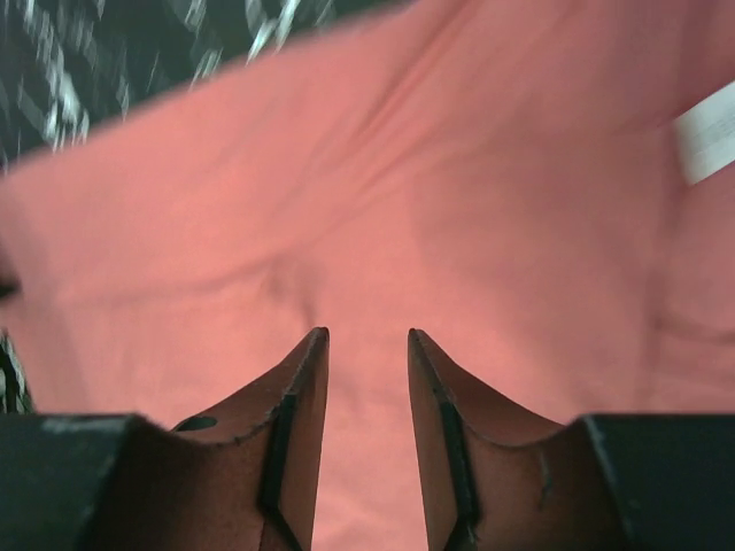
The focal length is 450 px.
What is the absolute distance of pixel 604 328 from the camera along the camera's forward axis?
8.15 inches

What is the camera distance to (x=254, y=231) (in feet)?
0.957

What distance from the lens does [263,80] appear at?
0.856 ft

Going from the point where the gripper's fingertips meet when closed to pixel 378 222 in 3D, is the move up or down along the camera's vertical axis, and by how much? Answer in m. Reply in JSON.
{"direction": "up", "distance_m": 0.051}

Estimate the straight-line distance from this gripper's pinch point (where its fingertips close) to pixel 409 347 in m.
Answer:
0.015

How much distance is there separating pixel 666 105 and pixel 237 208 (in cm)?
23.8

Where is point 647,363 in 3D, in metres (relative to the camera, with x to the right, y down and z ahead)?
(0.125, 0.038, 0.203)

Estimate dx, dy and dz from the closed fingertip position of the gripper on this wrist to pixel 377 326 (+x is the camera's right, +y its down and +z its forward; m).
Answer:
(0.005, 0.008, 0.117)

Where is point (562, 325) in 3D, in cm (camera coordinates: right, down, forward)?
(9.1, 2.2, 21.5)

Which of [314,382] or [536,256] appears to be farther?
[536,256]

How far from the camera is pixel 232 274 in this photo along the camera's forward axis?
0.310 metres

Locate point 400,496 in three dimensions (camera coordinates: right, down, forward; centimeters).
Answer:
(1.8, 14.1, 29.2)

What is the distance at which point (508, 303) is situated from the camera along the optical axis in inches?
8.88

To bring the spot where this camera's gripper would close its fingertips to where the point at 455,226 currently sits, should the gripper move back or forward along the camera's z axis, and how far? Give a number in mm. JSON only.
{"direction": "forward", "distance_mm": 81}

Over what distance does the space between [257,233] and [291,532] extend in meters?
0.230

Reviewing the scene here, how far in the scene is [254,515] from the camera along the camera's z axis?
62 mm

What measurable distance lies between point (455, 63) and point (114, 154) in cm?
26.6

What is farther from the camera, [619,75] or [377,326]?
[377,326]

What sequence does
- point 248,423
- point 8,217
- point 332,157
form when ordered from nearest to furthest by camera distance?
point 248,423 → point 332,157 → point 8,217

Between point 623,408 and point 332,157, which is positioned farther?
point 332,157

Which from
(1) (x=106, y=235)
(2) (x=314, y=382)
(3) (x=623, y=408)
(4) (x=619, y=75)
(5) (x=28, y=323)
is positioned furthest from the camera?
(5) (x=28, y=323)

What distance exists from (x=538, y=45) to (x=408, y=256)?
0.380ft

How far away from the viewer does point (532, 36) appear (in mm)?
194

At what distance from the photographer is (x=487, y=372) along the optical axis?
24.1cm

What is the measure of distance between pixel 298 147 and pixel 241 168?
0.046 metres

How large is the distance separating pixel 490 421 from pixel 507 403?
1.4 centimetres

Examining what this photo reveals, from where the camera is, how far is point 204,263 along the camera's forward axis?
0.320 metres
